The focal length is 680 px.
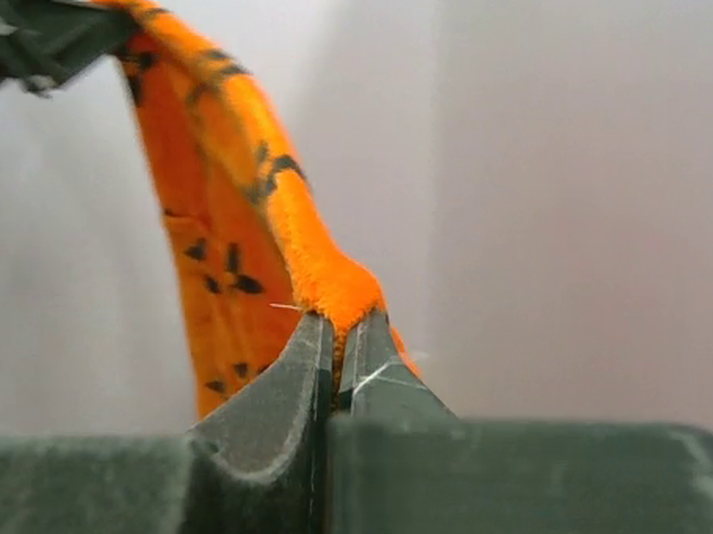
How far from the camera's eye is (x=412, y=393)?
0.308 feet

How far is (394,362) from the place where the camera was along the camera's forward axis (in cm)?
10.7

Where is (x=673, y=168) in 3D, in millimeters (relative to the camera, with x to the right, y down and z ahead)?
(253, -79, 528)

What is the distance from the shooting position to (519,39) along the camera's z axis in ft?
2.165

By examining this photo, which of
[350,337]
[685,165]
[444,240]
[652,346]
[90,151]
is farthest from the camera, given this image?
[444,240]

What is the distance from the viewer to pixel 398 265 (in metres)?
0.850

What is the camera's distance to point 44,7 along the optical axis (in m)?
0.468

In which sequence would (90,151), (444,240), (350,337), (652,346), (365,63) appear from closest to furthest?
(350,337), (652,346), (90,151), (365,63), (444,240)

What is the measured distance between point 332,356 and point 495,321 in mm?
684

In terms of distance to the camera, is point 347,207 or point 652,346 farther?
point 347,207

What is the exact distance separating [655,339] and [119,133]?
535 millimetres

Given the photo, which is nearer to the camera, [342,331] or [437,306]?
[342,331]

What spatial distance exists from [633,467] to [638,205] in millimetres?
584

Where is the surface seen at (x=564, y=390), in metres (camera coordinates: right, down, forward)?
(0.213, 0.126, 0.691)

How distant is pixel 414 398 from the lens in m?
0.092

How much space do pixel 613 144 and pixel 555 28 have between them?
0.126 m

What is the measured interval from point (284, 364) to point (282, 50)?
0.645 metres

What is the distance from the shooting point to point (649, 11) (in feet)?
1.711

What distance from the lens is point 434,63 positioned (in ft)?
2.527

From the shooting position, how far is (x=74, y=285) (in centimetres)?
70.8

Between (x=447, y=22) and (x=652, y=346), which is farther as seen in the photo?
(x=447, y=22)

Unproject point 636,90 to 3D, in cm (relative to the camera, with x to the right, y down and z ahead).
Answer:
(23.2, -14.6, 54.6)

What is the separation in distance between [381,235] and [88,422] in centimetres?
39.3
